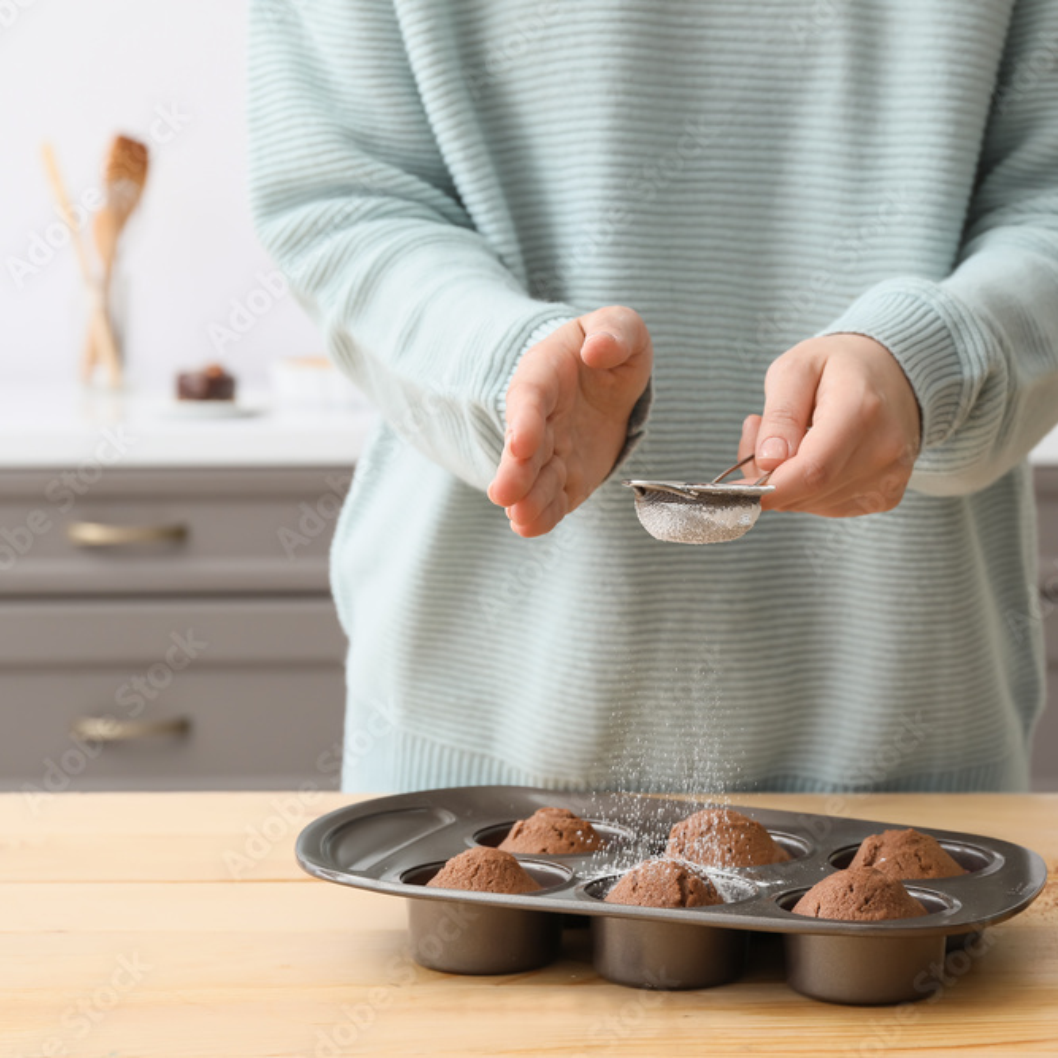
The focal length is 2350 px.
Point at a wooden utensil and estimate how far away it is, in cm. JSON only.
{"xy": [113, 224], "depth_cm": 232.8}
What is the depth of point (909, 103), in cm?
124.1
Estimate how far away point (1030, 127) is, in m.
1.287
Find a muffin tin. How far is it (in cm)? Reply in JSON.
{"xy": [659, 933], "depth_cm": 98.2}
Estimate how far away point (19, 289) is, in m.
2.450
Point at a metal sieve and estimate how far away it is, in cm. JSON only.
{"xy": [700, 508], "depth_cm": 105.4}
